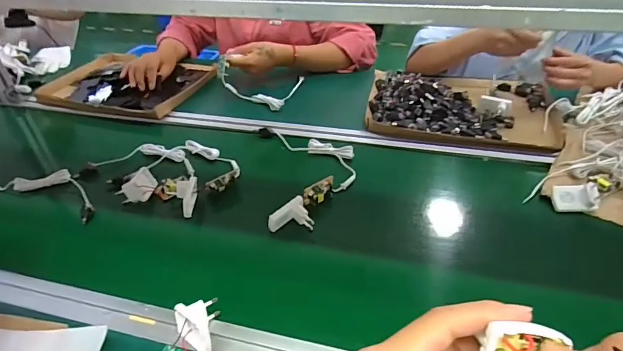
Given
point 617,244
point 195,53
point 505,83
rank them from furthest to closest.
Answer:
point 195,53
point 505,83
point 617,244

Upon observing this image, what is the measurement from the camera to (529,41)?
71.2 centimetres

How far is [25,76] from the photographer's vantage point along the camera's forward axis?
1.082 metres

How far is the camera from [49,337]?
1.413 ft

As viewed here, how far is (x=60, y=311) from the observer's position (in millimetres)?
469

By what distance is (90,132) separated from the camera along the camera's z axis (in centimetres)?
144.2

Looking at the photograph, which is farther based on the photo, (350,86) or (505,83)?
(350,86)

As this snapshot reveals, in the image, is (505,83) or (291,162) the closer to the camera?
(291,162)

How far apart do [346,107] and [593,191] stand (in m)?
0.629

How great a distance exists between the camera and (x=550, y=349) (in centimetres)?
17.7

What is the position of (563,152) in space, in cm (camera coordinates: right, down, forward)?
(44.3, -4.0, 70.2)

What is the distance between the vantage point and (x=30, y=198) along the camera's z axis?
705 mm

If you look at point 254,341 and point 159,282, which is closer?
point 254,341

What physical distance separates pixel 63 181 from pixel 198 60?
66.7 centimetres

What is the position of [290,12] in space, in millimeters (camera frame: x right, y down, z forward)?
(-12, -95, 231)

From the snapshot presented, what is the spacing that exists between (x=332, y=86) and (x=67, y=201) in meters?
0.665

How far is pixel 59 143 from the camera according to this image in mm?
1394

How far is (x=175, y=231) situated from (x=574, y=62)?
2.574 ft

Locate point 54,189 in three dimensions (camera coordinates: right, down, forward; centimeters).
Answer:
(-45.6, 2.5, 71.0)

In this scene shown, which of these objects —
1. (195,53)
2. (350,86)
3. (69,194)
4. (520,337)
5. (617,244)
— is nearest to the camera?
(520,337)

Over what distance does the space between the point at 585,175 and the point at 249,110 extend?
0.759 meters

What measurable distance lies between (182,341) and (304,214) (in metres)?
0.228

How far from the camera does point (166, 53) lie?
3.264ft
